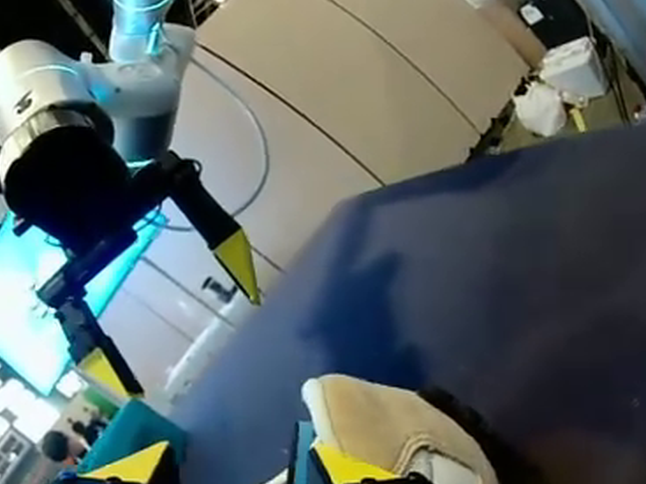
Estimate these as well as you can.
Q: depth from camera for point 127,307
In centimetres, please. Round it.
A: 212 cm
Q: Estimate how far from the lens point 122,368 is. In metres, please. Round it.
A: 0.18 m
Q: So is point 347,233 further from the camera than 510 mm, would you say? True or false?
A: true
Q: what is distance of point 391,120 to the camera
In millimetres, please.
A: 2258 mm
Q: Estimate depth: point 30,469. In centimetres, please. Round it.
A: 190 cm
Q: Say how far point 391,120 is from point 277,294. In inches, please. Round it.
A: 69 in
